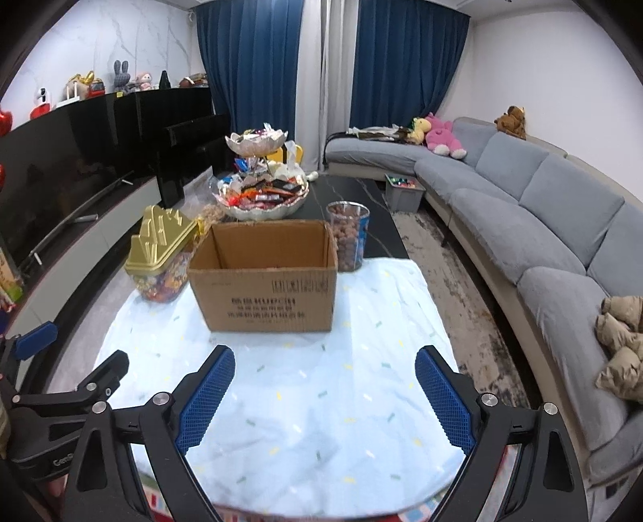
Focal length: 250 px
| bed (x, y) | not found |
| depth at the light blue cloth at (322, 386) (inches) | 14.3 |
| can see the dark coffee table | 1 |
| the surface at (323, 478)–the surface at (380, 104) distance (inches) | 115.0 |
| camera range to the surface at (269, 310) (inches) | 15.5 |
